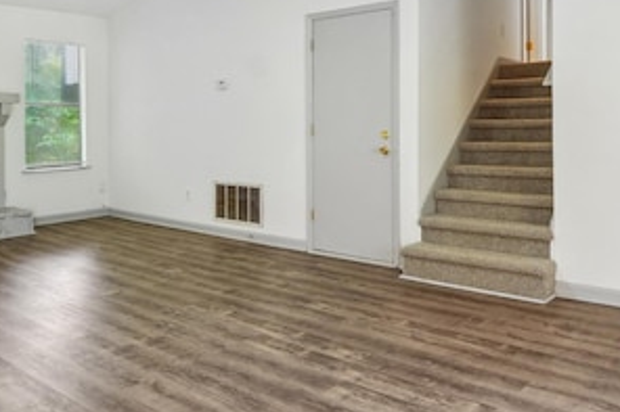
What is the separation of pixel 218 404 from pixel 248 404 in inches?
4.9

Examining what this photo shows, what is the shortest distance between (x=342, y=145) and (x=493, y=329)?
7.26 ft

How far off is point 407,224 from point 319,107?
131cm

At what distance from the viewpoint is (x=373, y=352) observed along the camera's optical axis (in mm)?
3417

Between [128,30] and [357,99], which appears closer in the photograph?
[357,99]

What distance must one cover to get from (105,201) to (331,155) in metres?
3.50

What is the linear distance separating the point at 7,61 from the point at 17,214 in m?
1.72

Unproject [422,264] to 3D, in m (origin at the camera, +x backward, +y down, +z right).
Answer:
(-4.88, 0.42, 0.80)

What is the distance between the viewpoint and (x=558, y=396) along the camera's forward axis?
3000 millimetres

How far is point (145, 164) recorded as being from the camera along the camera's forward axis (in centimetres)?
720

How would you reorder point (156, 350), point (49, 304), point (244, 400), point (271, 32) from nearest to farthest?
point (244, 400) → point (156, 350) → point (49, 304) → point (271, 32)

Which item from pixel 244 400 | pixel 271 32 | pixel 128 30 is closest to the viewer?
pixel 244 400

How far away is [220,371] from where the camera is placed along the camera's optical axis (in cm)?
307

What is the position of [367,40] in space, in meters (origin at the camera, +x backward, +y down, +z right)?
(-5.29, -1.41, 0.46)

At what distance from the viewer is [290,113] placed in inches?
230

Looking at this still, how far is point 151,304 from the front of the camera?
4.09 meters

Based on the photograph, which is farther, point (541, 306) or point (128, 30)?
point (128, 30)

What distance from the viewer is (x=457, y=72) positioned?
5.70 metres

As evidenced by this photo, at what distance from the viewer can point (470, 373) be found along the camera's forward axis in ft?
10.5

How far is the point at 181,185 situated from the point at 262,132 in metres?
1.33

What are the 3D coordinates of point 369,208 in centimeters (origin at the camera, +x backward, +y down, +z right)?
(-542, 0, 47)

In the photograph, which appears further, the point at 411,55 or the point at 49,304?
the point at 411,55

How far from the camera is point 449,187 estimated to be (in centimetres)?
554
